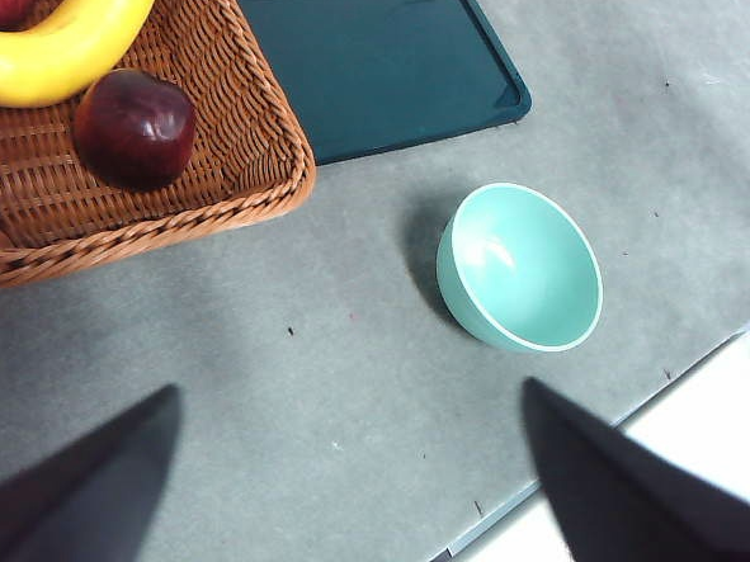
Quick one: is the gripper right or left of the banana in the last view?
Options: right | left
right
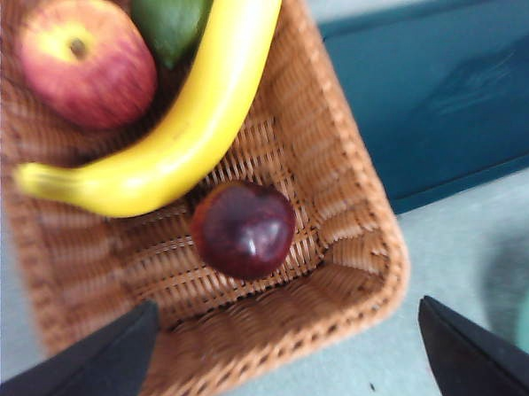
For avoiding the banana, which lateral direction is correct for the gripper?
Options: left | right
right
